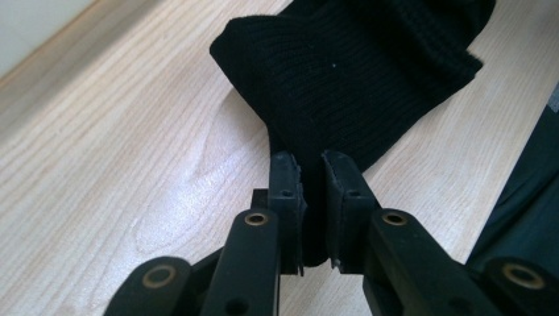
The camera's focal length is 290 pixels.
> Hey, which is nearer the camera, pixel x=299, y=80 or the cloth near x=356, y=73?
pixel x=299, y=80
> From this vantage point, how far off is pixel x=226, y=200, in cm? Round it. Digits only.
13
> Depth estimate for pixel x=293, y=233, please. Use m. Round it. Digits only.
0.08
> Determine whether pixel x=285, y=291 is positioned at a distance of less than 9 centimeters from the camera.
no
